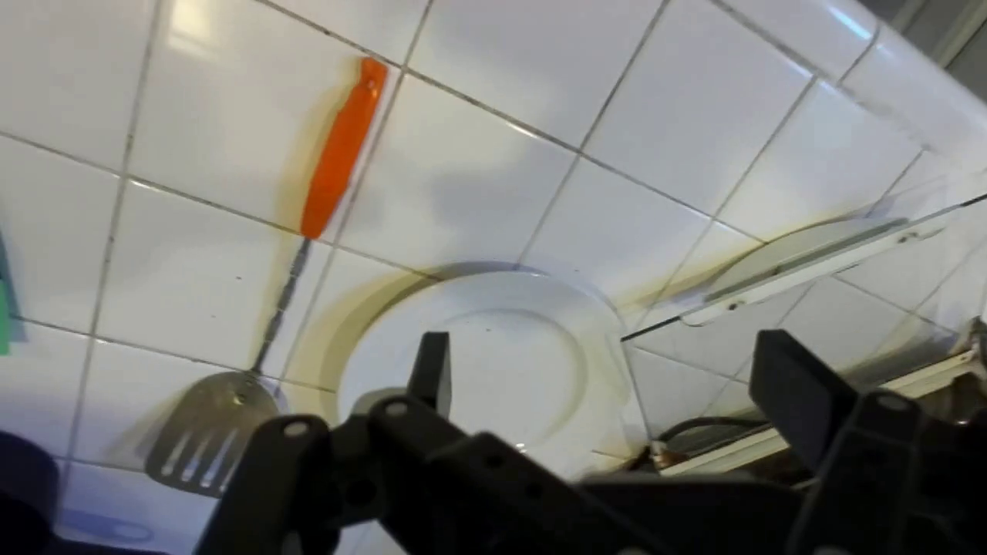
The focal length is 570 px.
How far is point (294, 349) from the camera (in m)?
0.372
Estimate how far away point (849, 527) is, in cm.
7.4
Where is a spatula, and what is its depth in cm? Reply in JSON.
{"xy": [227, 403], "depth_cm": 38.4}
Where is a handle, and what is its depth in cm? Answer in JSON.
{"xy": [348, 133], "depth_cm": 29.7}
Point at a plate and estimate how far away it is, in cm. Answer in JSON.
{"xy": [540, 364], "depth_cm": 40.7}
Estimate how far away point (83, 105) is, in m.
0.278
